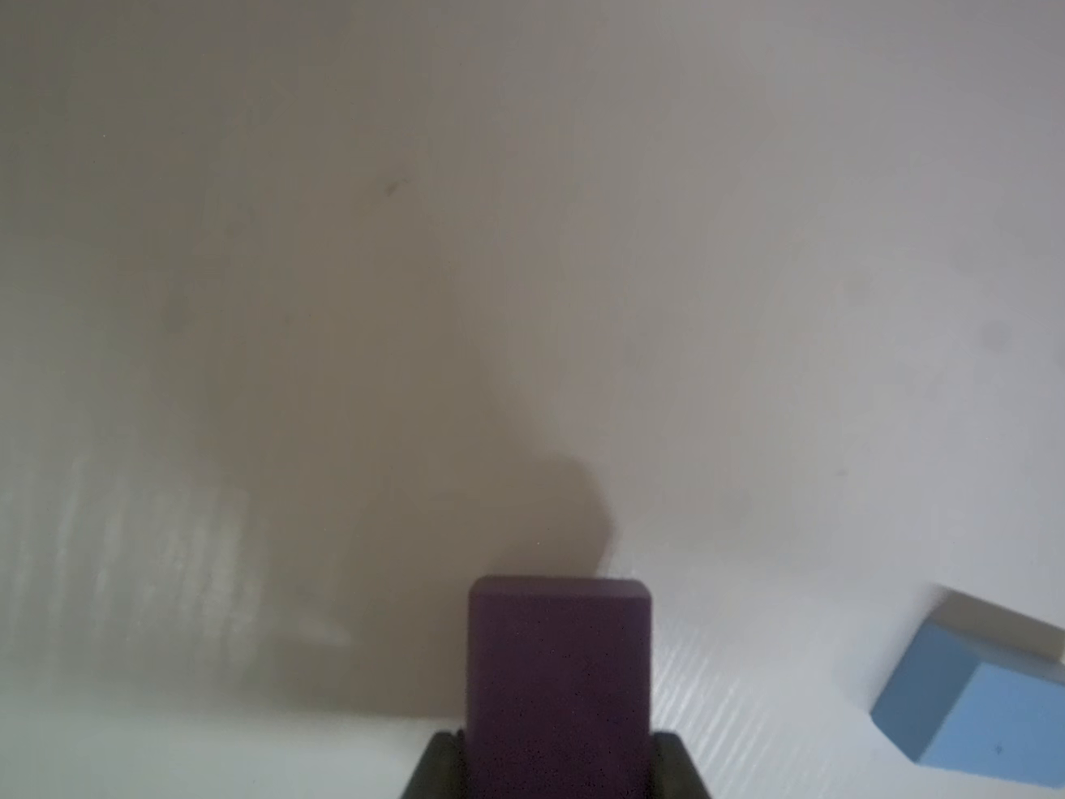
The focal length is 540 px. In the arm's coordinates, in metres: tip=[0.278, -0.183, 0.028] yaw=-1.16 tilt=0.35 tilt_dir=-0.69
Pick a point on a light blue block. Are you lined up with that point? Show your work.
Light blue block: pixel (982, 707)
Going straight down, the gripper lands at: (557, 761)
Offset right in the image ≈ 0.100 m
Offset up in the image ≈ -0.013 m, after correcting for the viewing angle (in raw pixels, the point is above the landing spot)
Image right, in the arm's axes = (cos(yaw), sin(yaw)) = (cos(-1.16), sin(-1.16)) = (0.399, -0.917)
Image up, in the arm's axes = (-sin(yaw), cos(yaw)) = (0.917, 0.399)
Move = offset right × image right + offset up × image up = 0.100 × (0.399, -0.917) + (-0.013) × (0.917, 0.399) = (0.028, -0.097) m
Target = tip + move = (0.278, -0.183) + (0.028, -0.097) = (0.306, -0.280) m
Distance to move = √(0.028² + (-0.097)²) = 0.101 m
Lined up (within 0.02 m)? 0.101 ≥ 0.02, so no
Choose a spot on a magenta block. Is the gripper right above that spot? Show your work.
Magenta block: pixel (560, 633)
Going straight down, the gripper lands at: (557, 761)
Offset right in the image ≈ -0.001 m
Offset up in the image ≈ 0.028 m
Image right, in the arm's axes = (cos(yaw), sin(yaw)) = (cos(-1.16), sin(-1.16)) = (0.399, -0.917)
Image up, in the arm's axes = (-sin(yaw), cos(yaw)) = (0.917, 0.399)
Move = offset right × image right + offset up × image up = -0.001 × (0.399, -0.917) + 0.028 × (0.917, 0.399) = (0.025, 0.012) m
Target = tip + move = (0.278, -0.183) + (0.025, 0.012) = (0.303, -0.171) m
Distance to move = √(0.025² + 0.012²) = 0.028 m
Lined up (within 0.02 m)? 0.028 ≥ 0.02, so no
